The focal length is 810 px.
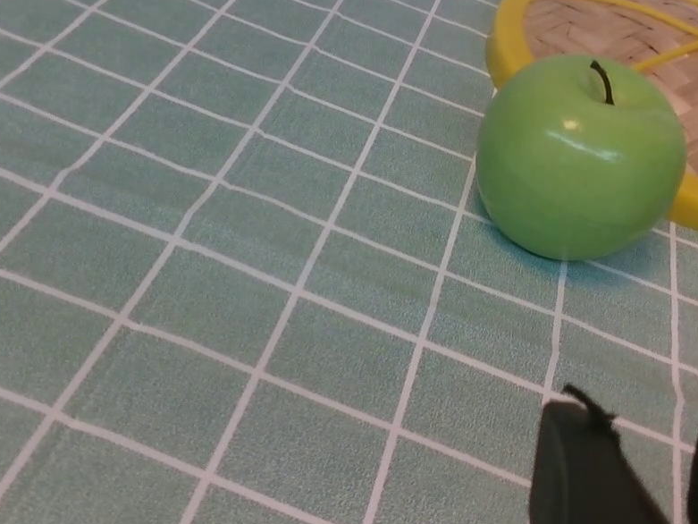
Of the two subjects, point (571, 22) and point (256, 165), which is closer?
point (256, 165)

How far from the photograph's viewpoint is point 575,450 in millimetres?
100

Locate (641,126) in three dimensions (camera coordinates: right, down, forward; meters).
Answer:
(0.106, -0.049, 0.295)

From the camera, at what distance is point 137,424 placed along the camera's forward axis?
0.233 meters

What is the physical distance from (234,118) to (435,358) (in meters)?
0.138

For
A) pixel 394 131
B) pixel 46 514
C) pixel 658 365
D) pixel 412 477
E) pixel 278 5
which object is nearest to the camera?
pixel 46 514

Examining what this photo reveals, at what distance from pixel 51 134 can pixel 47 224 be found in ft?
0.160

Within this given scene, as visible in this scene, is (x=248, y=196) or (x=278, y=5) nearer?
(x=248, y=196)

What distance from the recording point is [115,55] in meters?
0.350

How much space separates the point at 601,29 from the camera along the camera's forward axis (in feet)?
1.405

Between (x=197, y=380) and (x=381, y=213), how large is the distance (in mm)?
113

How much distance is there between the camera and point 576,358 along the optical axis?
0.300m

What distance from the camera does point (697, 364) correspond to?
315mm

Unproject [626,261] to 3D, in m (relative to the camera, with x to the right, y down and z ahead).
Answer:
(0.118, 0.000, 0.347)

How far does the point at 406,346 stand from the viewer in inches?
11.06

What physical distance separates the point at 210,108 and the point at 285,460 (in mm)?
167

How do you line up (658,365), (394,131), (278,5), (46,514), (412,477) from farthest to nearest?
(278,5) > (394,131) > (658,365) > (412,477) > (46,514)

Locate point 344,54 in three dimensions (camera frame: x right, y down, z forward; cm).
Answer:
(-0.2, -10.3, 40.0)

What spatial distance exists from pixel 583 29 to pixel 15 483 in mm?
351

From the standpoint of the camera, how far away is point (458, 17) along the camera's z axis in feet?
1.501

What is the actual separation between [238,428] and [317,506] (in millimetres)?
33

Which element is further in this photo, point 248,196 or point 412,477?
point 248,196

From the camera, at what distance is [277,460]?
0.779 feet
